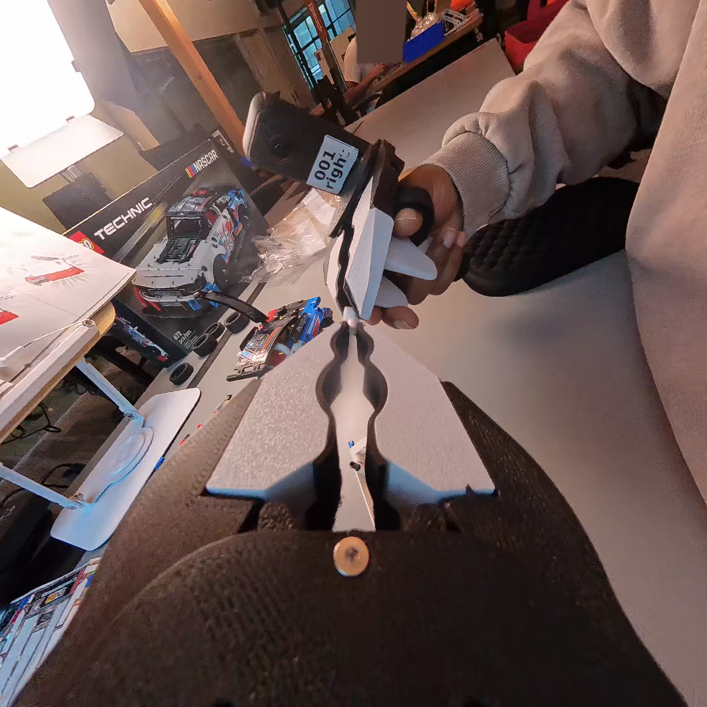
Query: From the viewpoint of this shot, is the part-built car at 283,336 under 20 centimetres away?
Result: no
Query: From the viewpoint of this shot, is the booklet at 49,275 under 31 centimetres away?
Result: no
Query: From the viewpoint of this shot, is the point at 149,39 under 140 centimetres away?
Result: no
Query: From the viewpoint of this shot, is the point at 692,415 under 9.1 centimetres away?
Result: no
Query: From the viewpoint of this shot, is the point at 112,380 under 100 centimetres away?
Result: no
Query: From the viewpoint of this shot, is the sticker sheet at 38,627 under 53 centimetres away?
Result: yes
